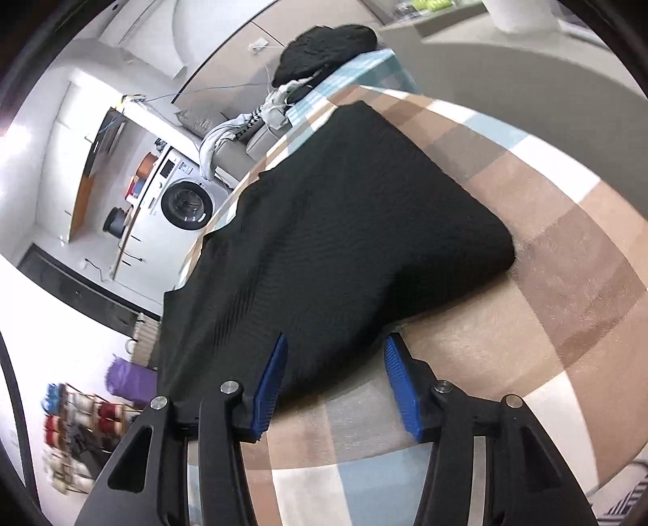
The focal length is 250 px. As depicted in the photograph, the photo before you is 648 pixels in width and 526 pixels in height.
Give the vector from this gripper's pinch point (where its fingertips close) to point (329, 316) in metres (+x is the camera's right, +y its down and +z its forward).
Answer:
(-0.003, -0.012, 0.033)

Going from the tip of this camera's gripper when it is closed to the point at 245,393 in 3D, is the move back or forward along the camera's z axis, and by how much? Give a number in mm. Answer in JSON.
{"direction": "back", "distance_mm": 49}

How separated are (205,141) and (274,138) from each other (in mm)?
557

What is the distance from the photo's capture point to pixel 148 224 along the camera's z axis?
2145 millimetres

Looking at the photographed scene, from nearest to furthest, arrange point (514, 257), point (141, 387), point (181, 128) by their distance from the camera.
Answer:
point (514, 257) → point (141, 387) → point (181, 128)

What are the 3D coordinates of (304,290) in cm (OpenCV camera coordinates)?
(-2.2, 0.9, 18.8)

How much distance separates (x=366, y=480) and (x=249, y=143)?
2110 mm

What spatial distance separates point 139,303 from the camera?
2.814 metres

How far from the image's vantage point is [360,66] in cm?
91.9

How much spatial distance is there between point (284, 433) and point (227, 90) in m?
2.915

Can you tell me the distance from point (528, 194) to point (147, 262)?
3.455 meters

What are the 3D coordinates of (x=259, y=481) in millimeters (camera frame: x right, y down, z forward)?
(-65, 179, 158)

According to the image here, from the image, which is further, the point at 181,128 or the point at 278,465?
the point at 181,128

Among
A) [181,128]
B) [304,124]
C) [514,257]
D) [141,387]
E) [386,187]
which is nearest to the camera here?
[514,257]

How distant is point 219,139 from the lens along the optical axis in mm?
1516

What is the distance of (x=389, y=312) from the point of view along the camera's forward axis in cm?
14.5

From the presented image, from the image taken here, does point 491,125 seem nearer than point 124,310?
Yes

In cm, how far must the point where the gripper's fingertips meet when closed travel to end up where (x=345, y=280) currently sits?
5.1

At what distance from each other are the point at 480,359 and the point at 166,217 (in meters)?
2.672

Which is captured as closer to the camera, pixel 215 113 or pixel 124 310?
pixel 215 113

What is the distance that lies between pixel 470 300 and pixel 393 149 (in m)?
0.140

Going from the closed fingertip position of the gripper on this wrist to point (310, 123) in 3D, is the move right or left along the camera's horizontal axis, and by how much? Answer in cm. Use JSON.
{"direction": "left", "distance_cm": 5.2}

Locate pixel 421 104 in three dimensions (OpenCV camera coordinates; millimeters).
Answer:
(108, -213, 236)

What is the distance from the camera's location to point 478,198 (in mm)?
143

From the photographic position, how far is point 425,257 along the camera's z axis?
133 millimetres

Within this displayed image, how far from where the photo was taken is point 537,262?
104mm

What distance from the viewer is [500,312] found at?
11.2 cm
